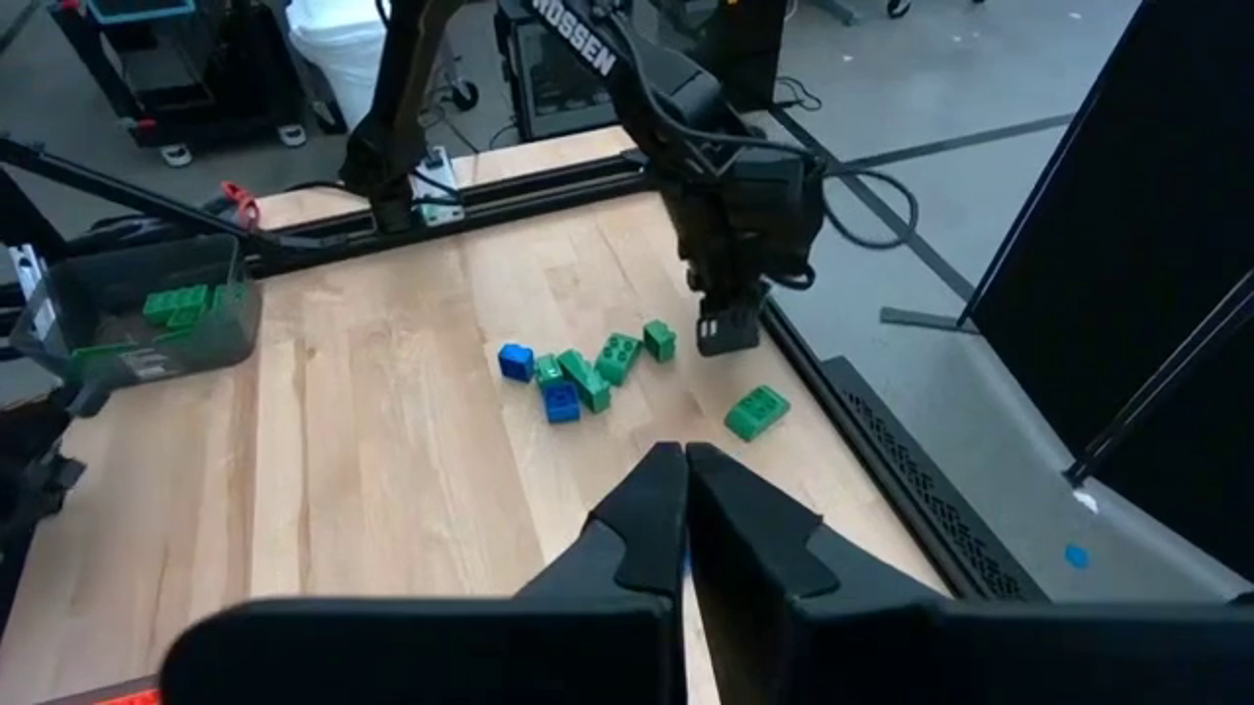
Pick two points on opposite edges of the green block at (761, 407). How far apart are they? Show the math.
Actual size ~ 5.9 cm
Endpoints: (733, 430), (779, 393)
Apparent size = sqrt((779 - 733)**2 + (430 - 393)**2) = 59 px
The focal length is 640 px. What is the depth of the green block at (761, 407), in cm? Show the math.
Distance = focal length * actual size / apparent size = 640 * 5.9 / 59 = 64.0 cm
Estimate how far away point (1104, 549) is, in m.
1.423
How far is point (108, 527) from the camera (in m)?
0.559
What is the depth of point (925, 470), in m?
0.900
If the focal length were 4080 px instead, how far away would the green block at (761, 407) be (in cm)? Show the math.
Distance = focal length * actual size / apparent size = 4080 * 5.9 / 59 = 408.0 cm
